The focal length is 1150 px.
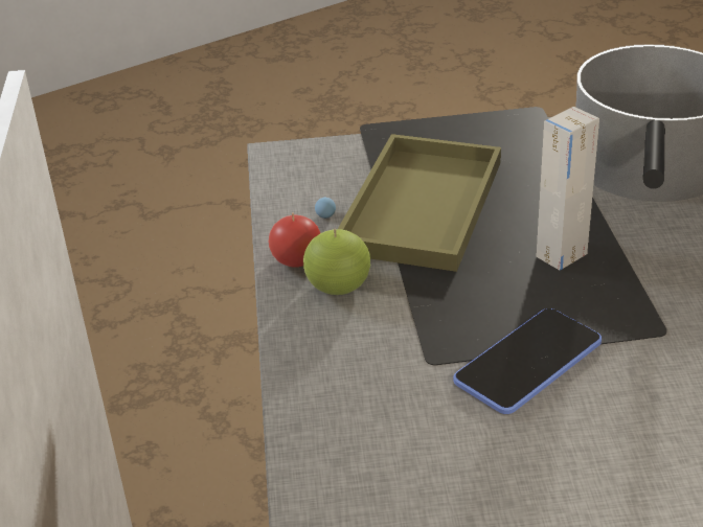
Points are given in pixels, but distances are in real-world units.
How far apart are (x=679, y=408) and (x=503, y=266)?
0.281 m

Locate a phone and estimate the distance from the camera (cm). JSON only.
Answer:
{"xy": [526, 361], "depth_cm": 115.7}

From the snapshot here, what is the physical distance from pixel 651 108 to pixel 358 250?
0.527m

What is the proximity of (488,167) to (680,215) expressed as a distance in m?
0.241

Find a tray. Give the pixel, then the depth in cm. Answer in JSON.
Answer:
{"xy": [423, 201], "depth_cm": 141.3}

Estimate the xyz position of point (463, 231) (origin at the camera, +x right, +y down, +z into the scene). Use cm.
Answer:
(12.9, -3.7, 132.1)

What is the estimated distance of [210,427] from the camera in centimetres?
246.1

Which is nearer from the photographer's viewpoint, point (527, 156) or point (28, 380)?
point (28, 380)

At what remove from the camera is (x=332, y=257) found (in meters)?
1.233

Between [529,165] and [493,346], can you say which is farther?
[529,165]

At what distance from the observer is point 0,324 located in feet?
4.030

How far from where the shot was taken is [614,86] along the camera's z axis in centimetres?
151.1

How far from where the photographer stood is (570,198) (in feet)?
4.067

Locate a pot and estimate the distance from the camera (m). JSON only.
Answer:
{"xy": [664, 96], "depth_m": 1.519}

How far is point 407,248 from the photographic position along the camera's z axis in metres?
1.301

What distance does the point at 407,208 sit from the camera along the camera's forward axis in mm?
1402

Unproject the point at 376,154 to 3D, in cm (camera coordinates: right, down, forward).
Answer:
(3.2, -14.4, 151.5)

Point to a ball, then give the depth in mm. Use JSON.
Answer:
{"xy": [324, 207], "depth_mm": 1383}

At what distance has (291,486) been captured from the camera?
104.9 centimetres

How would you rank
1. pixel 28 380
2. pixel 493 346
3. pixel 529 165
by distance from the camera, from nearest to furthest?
1. pixel 493 346
2. pixel 28 380
3. pixel 529 165

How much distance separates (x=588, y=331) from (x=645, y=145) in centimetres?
23.1
